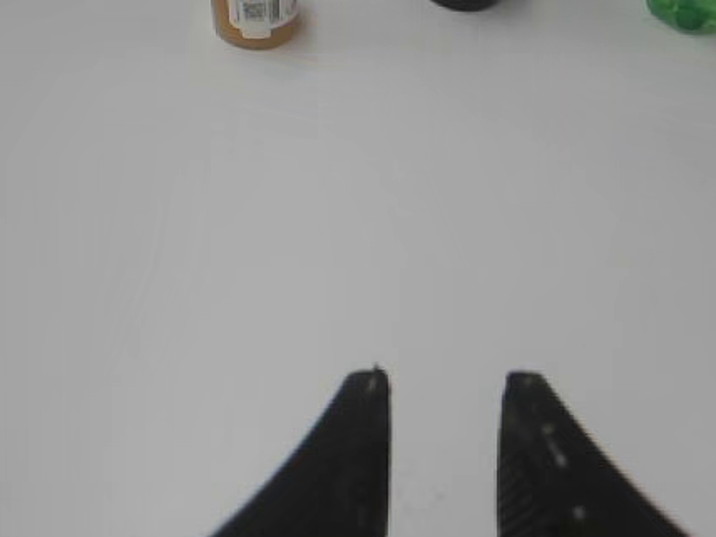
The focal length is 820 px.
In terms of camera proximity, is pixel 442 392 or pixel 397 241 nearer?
pixel 442 392

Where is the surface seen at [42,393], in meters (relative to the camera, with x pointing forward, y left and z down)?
(0.347, 0.125, 0.049)

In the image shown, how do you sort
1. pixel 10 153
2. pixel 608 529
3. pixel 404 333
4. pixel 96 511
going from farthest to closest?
pixel 10 153 > pixel 404 333 > pixel 96 511 > pixel 608 529

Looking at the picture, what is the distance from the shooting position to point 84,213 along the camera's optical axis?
0.401m

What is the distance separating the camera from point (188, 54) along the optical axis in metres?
0.471

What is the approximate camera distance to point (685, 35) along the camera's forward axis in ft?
1.692

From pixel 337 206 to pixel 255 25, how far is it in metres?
0.126

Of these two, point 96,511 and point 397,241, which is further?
point 397,241

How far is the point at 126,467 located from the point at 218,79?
223mm

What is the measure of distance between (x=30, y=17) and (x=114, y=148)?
0.117 metres

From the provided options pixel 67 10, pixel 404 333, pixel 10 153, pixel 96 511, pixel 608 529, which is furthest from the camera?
pixel 67 10

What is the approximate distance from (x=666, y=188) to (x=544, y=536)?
38.6cm

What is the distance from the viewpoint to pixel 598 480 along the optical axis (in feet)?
0.286

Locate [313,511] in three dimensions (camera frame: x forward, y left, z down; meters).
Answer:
(0.084, 0.004, 0.024)

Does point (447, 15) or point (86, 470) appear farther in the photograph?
point (447, 15)

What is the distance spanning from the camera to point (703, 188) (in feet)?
1.428

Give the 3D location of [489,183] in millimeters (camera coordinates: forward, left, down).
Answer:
(428, -69, -45)

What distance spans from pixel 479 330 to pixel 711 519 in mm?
121

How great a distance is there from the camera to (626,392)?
0.359 metres

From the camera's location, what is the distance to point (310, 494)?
8.7 centimetres

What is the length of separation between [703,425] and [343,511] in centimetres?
31.1

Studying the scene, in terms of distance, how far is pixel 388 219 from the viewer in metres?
0.409

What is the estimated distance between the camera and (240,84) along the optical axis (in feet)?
1.509
